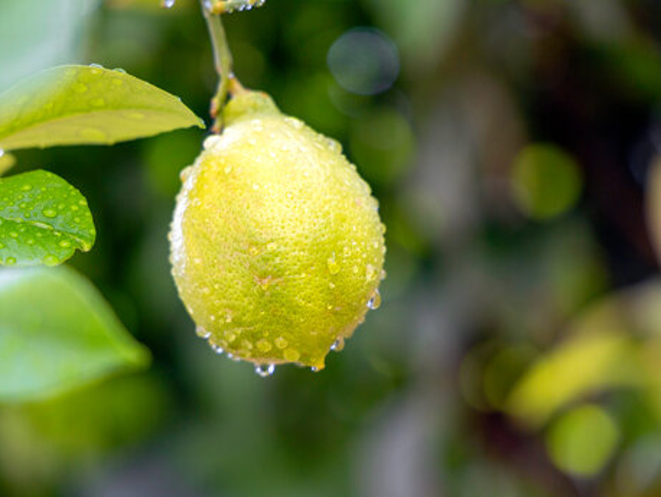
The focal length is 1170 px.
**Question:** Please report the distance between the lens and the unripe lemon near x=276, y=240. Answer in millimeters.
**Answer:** Approx. 349mm

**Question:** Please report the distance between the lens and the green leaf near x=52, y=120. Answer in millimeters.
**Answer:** Approx. 332mm

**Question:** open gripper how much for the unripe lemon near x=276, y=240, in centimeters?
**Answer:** Approx. 6cm

